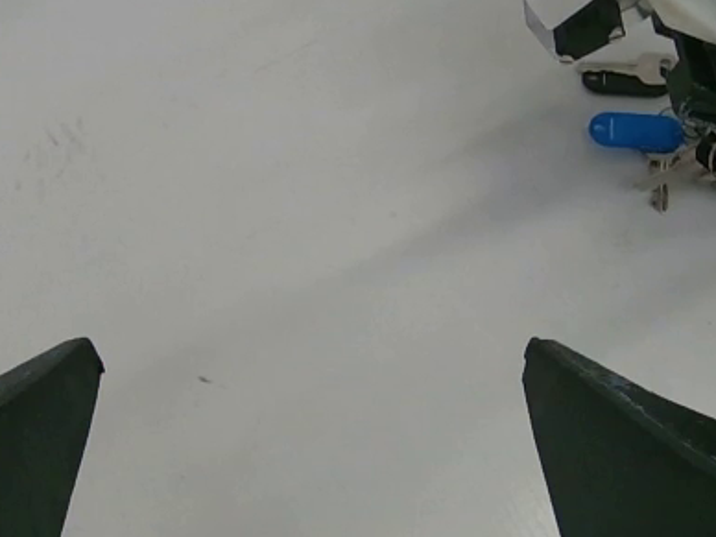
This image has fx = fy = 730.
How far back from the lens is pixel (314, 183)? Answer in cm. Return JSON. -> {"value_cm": 42.0}
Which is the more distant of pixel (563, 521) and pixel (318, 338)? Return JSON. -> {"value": "pixel (318, 338)"}
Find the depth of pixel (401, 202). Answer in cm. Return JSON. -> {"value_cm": 40.5}
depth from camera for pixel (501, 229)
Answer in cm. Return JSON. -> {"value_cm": 38.8}
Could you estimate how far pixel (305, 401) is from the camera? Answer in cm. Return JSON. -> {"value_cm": 36.4}
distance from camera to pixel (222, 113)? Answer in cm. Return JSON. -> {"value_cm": 45.4}
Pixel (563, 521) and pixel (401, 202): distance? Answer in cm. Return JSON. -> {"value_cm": 28.8}
